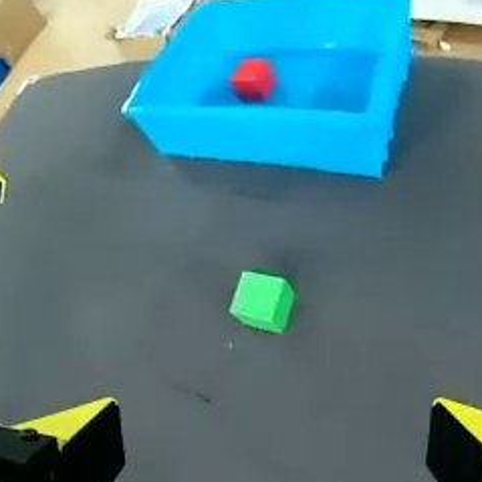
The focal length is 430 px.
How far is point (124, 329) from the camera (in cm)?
32.2
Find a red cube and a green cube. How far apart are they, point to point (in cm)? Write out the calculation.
Red cube: at (251, 79), depth ≈ 36.3 cm
Green cube: at (265, 299), depth ≈ 26.8 cm
Gap in the image plane ≈ 18.9 cm
Depth gap = 36.3 - 26.8 = 9.5 cm
Distance = sqrt(gap in the image plane^2 + depth gap^2) = sqrt(18.9^2 + 9.5^2) = 21.2 cm
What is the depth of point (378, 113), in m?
0.258
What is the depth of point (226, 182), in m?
0.356
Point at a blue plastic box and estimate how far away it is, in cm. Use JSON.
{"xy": [337, 47], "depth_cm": 39.0}
